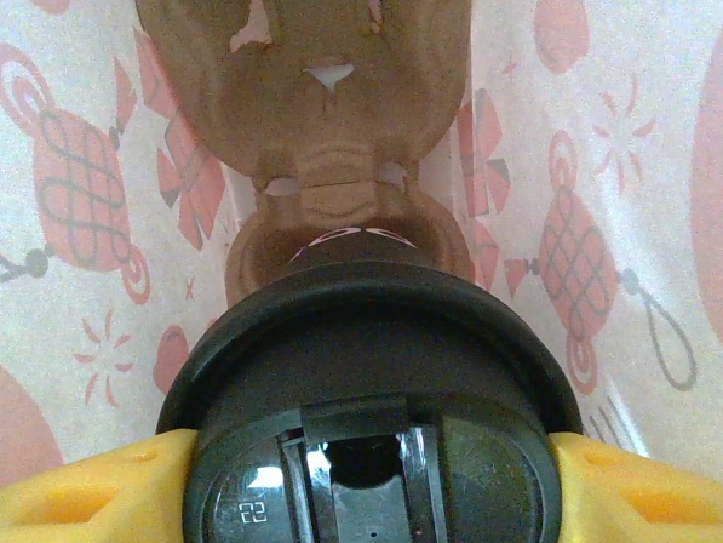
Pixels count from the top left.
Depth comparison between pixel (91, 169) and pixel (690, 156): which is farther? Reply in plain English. Pixel (91, 169) is further away.
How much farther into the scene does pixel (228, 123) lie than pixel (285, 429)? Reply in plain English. It's 11.2 cm deeper.
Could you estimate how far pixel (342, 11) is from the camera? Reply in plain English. Roughly 18.4 cm.
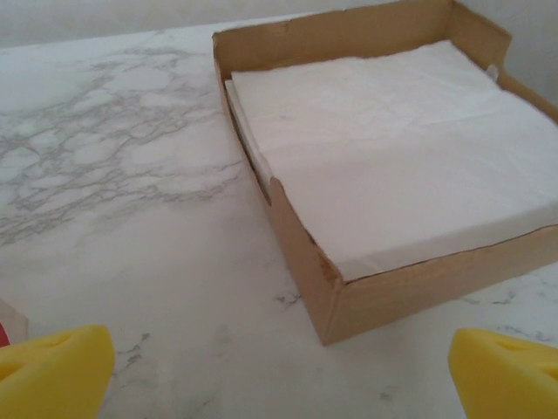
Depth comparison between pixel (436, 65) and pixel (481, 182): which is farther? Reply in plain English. Pixel (436, 65) is further away.
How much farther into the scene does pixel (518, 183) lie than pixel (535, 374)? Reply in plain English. It's 12.4 cm deeper.
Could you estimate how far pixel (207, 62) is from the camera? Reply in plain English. Roughly 32.6 cm.
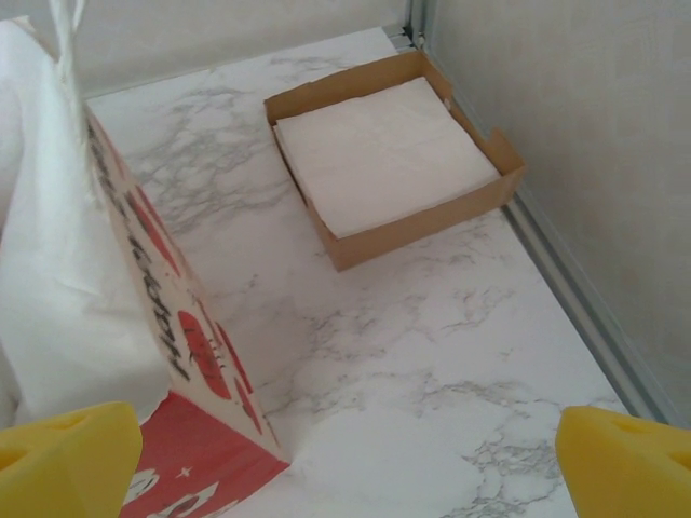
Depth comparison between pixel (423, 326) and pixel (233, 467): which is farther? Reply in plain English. Pixel (423, 326) is further away.
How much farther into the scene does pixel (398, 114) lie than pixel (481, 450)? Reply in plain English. It's 15.9 cm deeper.
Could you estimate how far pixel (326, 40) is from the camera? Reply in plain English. Roughly 60.8 cm.
